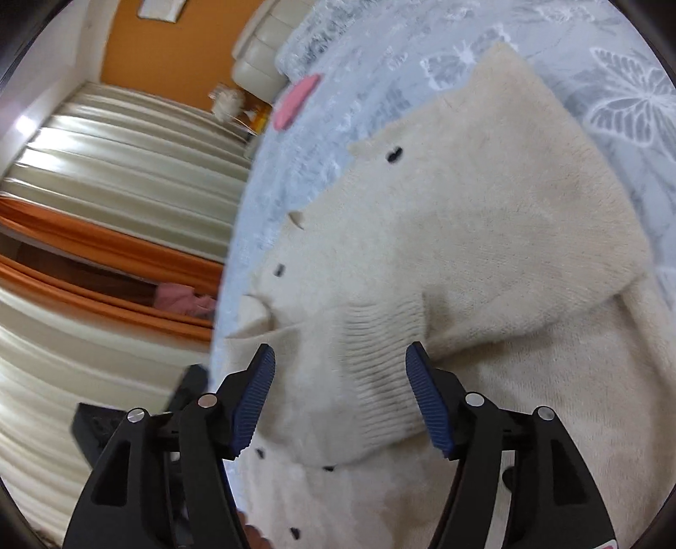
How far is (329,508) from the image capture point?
0.17 meters

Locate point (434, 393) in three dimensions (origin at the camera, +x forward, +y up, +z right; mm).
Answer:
(83, -39, 33)

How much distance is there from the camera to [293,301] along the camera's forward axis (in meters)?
0.32

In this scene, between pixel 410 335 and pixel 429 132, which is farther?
pixel 429 132

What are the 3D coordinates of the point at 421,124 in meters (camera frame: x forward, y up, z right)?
(0.208, 0.153, 0.078)

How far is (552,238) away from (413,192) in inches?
4.87

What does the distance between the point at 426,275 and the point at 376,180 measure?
12.7 centimetres

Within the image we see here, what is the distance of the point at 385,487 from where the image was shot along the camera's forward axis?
0.441 feet

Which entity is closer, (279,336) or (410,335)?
(410,335)

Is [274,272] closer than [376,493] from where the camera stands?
No

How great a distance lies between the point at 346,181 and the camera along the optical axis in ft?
0.96

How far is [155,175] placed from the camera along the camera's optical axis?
124.9 centimetres

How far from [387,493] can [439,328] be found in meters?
0.12

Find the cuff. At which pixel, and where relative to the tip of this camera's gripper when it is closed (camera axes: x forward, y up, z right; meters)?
(376, 371), offset (0.029, -0.019, 0.022)

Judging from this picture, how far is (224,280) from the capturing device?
0.73m

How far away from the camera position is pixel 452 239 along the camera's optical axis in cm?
15.9

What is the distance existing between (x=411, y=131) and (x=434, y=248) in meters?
0.13

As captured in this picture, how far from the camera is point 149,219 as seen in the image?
1174mm
